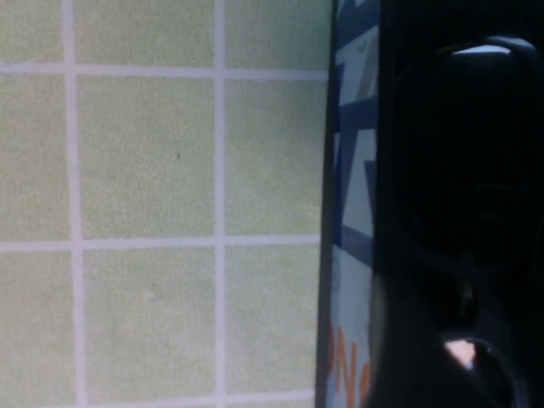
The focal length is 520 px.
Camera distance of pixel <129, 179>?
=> Around 14.7 cm.
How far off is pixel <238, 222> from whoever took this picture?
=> Around 15.4 cm.
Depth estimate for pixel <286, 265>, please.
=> Around 15.8 cm.
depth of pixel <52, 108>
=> Around 14.1 cm.
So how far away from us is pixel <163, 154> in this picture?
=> Around 14.8 cm.
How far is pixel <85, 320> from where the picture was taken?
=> Around 14.9 cm.
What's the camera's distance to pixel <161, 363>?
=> Around 15.4 cm.
